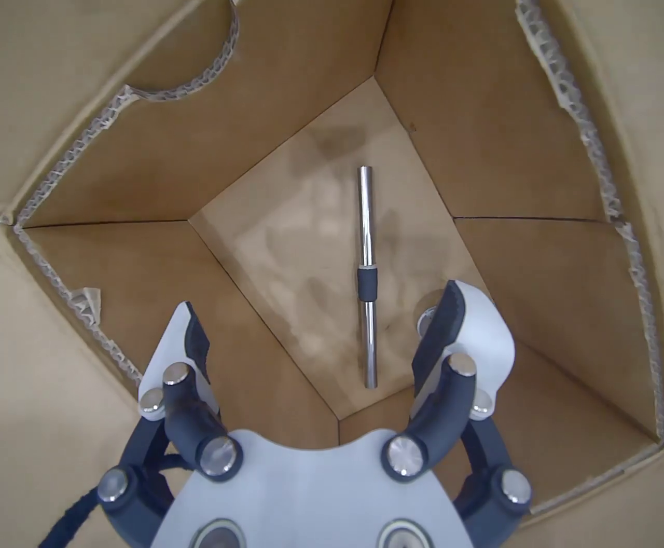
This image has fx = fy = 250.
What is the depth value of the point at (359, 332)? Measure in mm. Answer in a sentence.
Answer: The camera is separated from the point at (359, 332) by 276 mm.
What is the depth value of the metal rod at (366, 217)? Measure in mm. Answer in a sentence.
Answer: The camera is separated from the metal rod at (366, 217) by 232 mm.
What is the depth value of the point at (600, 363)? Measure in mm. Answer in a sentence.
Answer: The camera is separated from the point at (600, 363) by 147 mm.
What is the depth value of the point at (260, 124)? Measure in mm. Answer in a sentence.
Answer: The camera is separated from the point at (260, 124) by 170 mm.
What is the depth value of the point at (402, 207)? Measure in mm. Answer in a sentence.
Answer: The camera is separated from the point at (402, 207) by 243 mm.
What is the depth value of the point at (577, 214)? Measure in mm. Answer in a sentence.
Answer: The camera is separated from the point at (577, 214) by 108 mm.
